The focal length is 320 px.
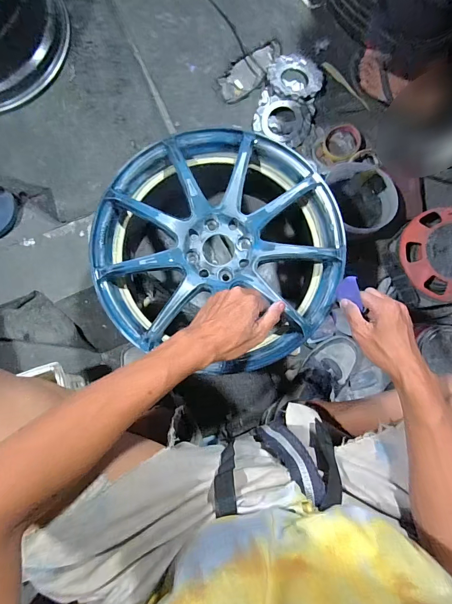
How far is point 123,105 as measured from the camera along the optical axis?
80.9 centimetres

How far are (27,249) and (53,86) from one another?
420 millimetres

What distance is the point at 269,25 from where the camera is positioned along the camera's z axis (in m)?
0.821

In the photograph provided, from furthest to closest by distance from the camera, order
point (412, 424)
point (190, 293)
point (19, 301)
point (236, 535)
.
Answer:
point (19, 301) > point (190, 293) > point (412, 424) > point (236, 535)

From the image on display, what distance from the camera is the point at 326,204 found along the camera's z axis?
57.5 centimetres

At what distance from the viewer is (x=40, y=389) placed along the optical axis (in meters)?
0.362

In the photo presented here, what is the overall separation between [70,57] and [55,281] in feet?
1.862

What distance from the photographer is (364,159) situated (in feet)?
2.542

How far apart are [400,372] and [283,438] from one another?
0.178 metres

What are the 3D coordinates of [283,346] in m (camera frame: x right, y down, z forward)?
(0.096, 0.075, 0.542)

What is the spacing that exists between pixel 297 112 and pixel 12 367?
2.921ft

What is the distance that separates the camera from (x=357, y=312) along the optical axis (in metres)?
0.466

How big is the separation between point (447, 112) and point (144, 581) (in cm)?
96.5

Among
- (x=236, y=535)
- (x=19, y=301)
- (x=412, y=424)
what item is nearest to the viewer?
(x=236, y=535)

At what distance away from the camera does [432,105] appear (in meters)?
0.716

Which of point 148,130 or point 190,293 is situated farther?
point 148,130

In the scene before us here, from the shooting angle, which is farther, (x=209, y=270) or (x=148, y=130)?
(x=148, y=130)

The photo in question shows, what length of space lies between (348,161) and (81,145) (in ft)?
2.126

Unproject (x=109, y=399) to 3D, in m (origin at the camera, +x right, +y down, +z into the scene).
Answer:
(-0.108, 0.091, 0.300)

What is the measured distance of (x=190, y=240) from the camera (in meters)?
0.589

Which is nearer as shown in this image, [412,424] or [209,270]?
[412,424]

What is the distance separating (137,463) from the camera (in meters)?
0.407

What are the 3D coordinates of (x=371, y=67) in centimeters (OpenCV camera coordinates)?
(34.8, -55.9, 77.4)
